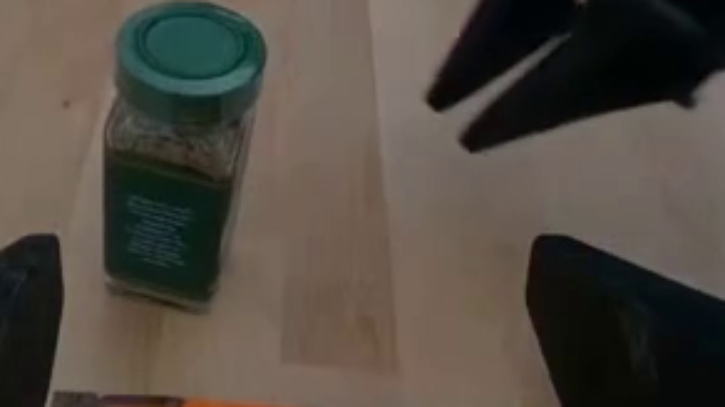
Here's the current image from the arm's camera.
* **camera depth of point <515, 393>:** 12.0 in
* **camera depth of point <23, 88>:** 13.7 in
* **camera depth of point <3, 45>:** 14.3 in
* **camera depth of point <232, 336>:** 11.5 in
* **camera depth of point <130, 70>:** 8.5 in
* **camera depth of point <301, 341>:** 11.7 in
